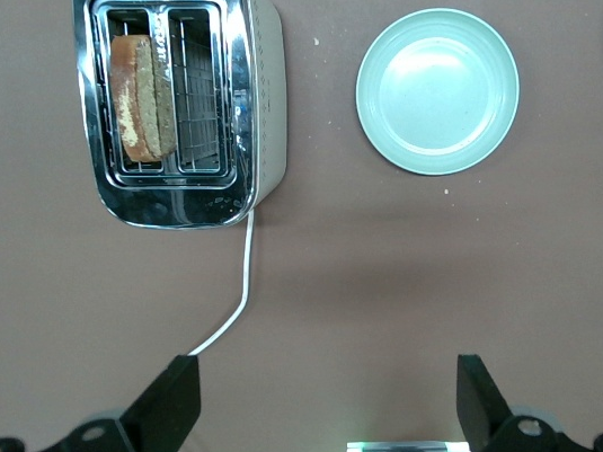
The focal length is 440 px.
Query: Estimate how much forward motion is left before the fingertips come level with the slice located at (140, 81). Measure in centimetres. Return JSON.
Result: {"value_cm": 19.3}
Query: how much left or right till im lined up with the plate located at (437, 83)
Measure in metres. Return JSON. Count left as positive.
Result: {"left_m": -0.110}
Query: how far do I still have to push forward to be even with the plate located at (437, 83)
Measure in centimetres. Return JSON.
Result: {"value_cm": 39.7}
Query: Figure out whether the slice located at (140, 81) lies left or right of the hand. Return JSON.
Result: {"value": "left"}
